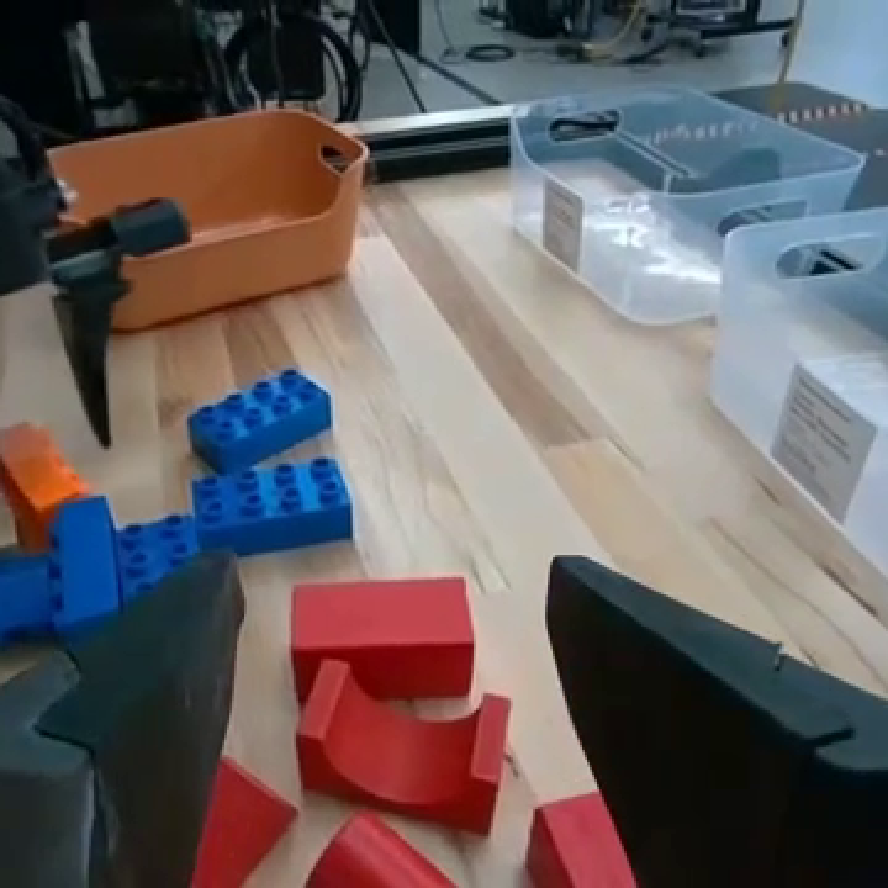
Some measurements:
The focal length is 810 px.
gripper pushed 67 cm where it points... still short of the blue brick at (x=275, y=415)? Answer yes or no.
No.

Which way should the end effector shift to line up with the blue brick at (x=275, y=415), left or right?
Left for the blue brick at (x=275, y=415).

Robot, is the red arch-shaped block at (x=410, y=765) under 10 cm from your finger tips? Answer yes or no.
No.

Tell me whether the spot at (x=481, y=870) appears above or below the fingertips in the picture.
In the picture, the spot at (x=481, y=870) is below the fingertips.

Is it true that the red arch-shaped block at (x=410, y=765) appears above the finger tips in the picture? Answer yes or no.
No.

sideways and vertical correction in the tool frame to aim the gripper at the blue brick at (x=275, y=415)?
Move 3.9 cm left and 6.3 cm down.

